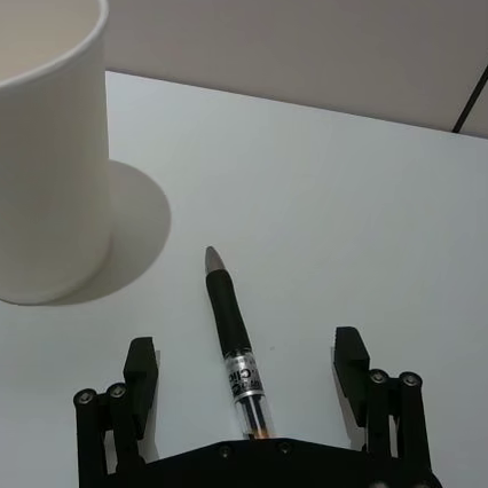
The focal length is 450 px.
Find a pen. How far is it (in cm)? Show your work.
Position in the image: (243, 374)
Endpoints: (221, 346), (249, 339)
Apparent size = √((249 − 221)² + (346 − 339)²) = 29 px
Physical size ≈ 1.2 cm
Depth = focal length × physical size / apparent size = 450 × 1.2 / 29 = 18.6 cm
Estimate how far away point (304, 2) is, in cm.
26.6
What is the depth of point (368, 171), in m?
0.28
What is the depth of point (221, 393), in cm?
18.4
